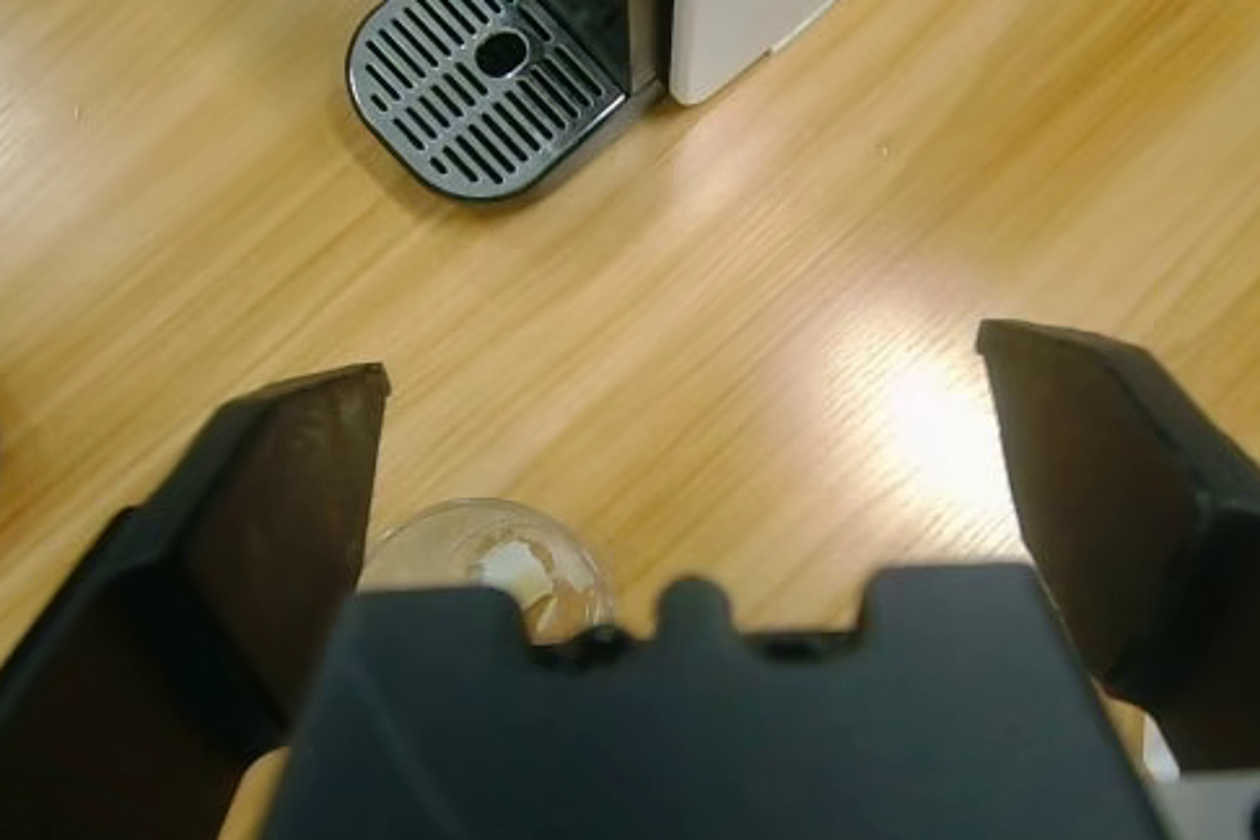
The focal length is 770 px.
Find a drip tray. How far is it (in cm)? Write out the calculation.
Location: (475, 86)
Endpoints: (394, 154), (547, 13)
Size in pixels = sqrt((547 - 394)**2 + (154 - 13)**2) = 208 px
Physical size ~ 7.3 cm
Depth = focal length * physical size / size in pixels = 770 * 7.3 / 208 = 27.0 cm
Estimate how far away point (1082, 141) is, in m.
0.306
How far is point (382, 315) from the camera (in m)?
0.287
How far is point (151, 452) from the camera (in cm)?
27.8
